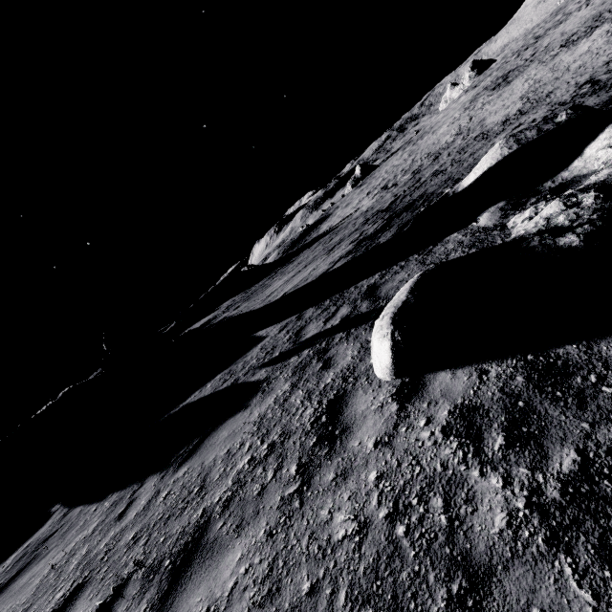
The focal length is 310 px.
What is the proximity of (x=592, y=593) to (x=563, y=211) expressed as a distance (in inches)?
160

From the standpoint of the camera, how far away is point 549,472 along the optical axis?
1.87m

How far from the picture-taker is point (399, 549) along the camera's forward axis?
6.61 ft

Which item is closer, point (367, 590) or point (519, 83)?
point (367, 590)

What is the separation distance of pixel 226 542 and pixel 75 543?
416cm

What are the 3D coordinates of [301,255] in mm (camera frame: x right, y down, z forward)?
(-478, -5578, 34000)

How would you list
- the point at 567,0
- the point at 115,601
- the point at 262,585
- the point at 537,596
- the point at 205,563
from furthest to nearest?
the point at 567,0
the point at 115,601
the point at 205,563
the point at 262,585
the point at 537,596

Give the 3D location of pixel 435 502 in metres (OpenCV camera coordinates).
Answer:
(0.90, 1.37, 2.13)

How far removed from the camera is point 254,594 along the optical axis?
7.75 feet

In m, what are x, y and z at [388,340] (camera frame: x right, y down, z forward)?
(0.92, 0.39, 3.42)

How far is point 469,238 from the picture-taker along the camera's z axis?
6.30 m

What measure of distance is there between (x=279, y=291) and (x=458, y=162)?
47.4ft

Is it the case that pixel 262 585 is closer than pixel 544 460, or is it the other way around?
pixel 544 460

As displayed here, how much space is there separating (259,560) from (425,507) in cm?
151

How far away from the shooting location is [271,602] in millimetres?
2223

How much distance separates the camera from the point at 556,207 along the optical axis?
4.03 meters

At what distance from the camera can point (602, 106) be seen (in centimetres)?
940

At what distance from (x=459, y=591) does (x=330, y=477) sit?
1.41m

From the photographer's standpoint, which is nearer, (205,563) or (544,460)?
(544,460)

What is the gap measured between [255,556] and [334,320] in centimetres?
484

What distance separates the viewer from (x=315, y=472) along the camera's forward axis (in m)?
3.11

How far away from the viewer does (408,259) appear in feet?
25.1

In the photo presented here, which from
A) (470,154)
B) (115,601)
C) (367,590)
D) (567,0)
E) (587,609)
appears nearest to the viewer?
(587,609)
